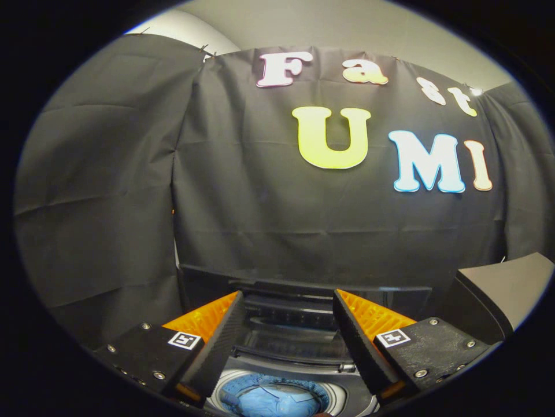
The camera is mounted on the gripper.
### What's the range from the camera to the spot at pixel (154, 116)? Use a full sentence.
Looking through the camera, the spot at pixel (154, 116) is about 54.8 centimetres away.

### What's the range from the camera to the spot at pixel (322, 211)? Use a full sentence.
Looking through the camera, the spot at pixel (322, 211) is about 70.3 centimetres away.

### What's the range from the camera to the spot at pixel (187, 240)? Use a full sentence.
Looking through the camera, the spot at pixel (187, 240) is about 65.9 centimetres away.

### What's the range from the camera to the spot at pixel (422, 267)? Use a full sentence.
Looking through the camera, the spot at pixel (422, 267) is about 60.4 centimetres away.

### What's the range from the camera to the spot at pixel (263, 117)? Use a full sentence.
Looking through the camera, the spot at pixel (263, 117) is about 70.1 centimetres away.

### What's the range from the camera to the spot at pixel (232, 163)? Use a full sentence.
Looking through the camera, the spot at pixel (232, 163) is about 69.6 centimetres away.

